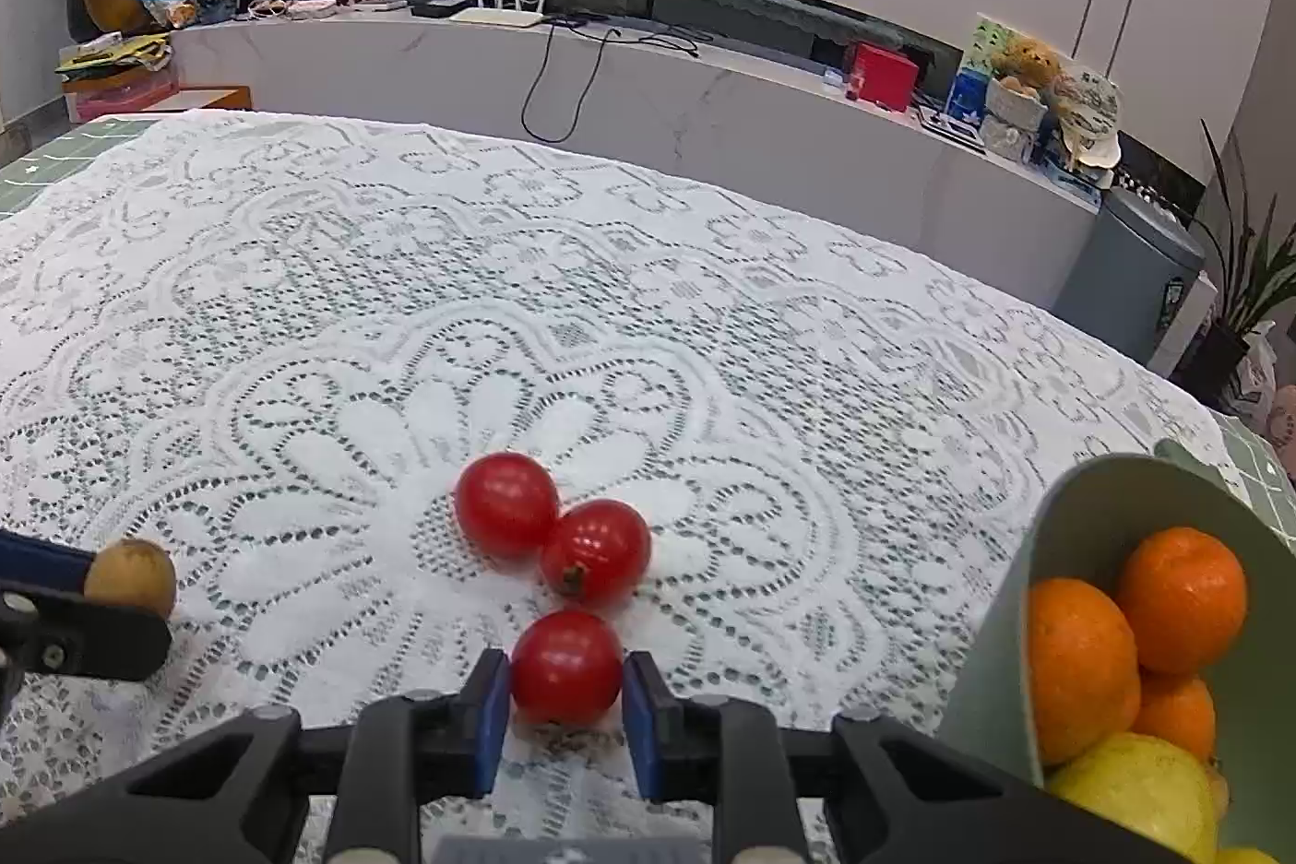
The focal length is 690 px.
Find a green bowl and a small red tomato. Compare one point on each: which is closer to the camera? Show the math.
Green bowl: at (1093, 517), depth: about 15.0 cm
Small red tomato: at (504, 492), depth: about 19.5 cm
Depths: 15.0 < 19.5
Closer: green bowl
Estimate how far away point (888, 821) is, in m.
0.060
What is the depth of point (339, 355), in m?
0.264
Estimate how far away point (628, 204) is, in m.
0.380
